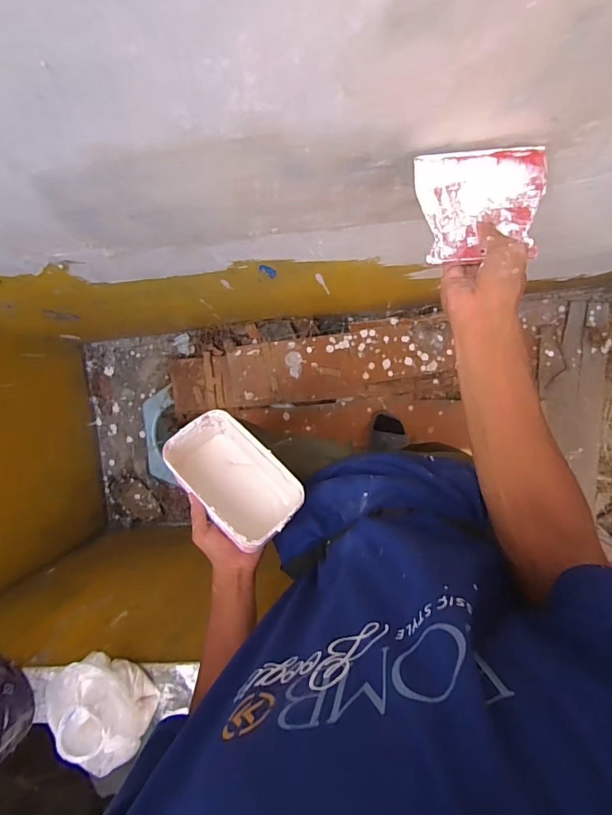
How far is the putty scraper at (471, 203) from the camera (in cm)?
42.7
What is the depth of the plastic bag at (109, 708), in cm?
63.8
